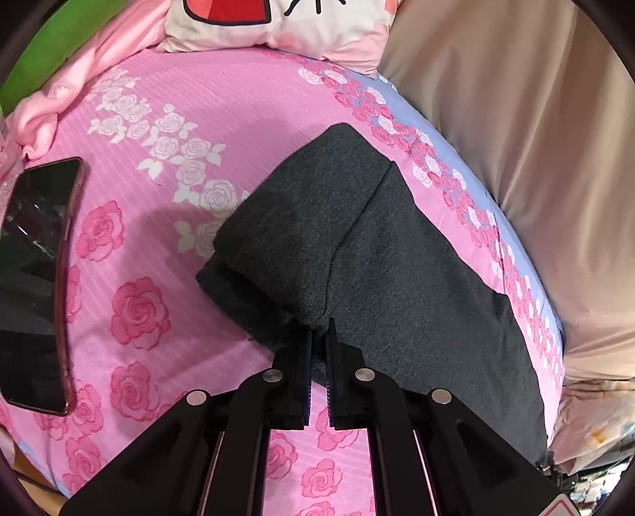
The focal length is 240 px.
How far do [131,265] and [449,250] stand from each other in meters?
0.263

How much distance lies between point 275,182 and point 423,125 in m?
0.383

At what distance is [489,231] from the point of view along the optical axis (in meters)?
0.351

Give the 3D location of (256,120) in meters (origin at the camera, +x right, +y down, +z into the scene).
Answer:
(-0.055, -0.130, 0.185)

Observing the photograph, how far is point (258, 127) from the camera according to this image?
0.184 meters

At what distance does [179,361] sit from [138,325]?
0.098ft

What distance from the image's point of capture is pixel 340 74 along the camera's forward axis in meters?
0.290

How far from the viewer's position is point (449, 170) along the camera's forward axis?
34.2 cm

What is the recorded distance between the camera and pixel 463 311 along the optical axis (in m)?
0.216

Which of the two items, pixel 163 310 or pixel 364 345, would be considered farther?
pixel 364 345

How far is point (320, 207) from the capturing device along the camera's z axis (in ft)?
0.443

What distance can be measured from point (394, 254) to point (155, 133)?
0.205m

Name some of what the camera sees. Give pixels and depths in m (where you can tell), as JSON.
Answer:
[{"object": "dark grey pants", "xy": [357, 246], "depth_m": 0.152}, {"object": "pink rose-print bed sheet", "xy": [158, 222], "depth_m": 0.124}, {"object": "cartoon pillow", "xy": [277, 24]}, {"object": "black phone", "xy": [35, 278]}]

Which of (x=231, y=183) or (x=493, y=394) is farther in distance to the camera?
(x=493, y=394)

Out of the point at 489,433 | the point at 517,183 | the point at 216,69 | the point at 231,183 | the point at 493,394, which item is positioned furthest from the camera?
the point at 517,183

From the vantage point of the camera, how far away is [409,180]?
0.265 metres

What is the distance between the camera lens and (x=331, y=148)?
0.151m

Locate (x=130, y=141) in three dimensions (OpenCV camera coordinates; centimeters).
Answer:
(-14.1, -9.4, 12.5)
